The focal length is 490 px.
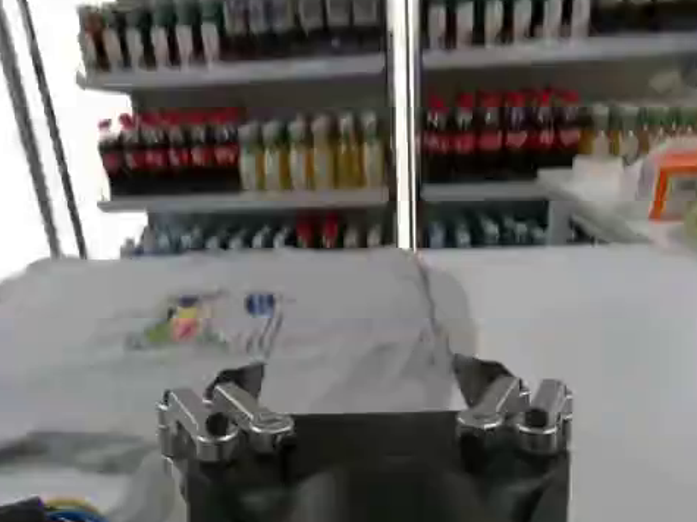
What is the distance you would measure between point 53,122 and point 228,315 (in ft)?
3.790

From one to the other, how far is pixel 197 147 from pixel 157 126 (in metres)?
0.149

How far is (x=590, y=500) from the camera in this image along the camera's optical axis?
0.892ft

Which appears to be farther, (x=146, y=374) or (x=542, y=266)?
(x=542, y=266)

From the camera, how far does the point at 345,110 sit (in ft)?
5.523

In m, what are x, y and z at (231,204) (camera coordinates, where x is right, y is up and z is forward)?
(-0.348, 0.167, 1.443)

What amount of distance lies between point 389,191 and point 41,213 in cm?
167.2

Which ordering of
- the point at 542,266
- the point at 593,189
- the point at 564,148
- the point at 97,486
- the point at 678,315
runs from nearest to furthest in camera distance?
the point at 97,486
the point at 678,315
the point at 542,266
the point at 593,189
the point at 564,148

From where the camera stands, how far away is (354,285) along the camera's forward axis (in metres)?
0.575

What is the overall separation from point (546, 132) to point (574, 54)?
20.1 centimetres

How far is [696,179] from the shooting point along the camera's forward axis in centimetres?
73.8

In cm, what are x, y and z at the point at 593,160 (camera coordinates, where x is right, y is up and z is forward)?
(55.1, 22.6, 109.0)

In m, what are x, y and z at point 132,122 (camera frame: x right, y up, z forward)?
(-0.669, 0.429, 1.506)

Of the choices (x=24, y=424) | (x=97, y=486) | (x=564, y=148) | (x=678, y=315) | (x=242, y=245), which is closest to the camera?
(x=97, y=486)

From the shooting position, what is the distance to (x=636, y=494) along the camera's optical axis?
0.274 metres

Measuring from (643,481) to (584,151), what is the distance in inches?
48.28

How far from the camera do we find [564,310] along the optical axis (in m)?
0.496

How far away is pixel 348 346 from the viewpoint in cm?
44.5

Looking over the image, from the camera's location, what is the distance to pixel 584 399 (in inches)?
14.13

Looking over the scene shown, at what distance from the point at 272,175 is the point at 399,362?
43.04 inches

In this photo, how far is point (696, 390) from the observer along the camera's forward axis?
1.186 feet

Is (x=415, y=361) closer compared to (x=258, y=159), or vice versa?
(x=415, y=361)

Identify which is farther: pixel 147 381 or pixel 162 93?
pixel 162 93
